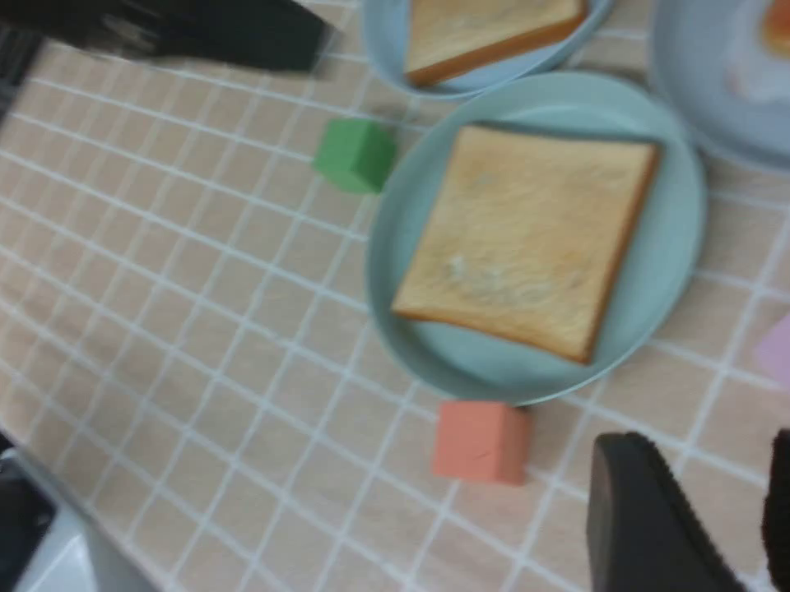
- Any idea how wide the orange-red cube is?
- about 4.7 centimeters
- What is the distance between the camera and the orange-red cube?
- about 36.0 centimeters
